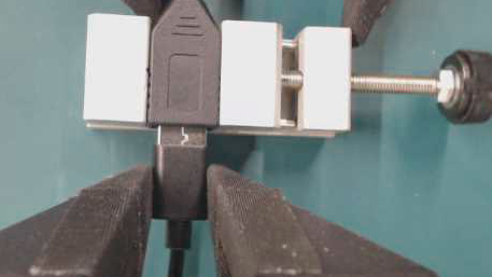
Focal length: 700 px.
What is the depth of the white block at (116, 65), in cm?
17.0
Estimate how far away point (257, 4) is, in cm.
18.8
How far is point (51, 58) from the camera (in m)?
0.181
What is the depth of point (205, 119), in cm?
16.7
